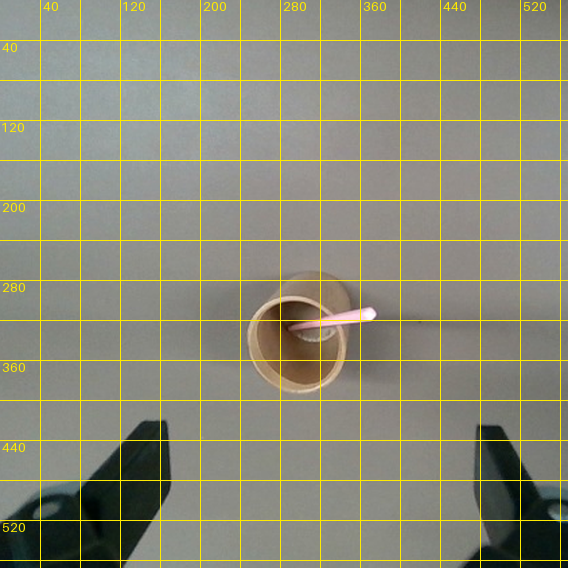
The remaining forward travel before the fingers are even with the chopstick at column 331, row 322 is 23.7 centimeters.
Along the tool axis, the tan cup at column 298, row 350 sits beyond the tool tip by 33.5 centimeters.
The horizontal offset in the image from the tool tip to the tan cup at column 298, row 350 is 4.7 centimeters to the left.
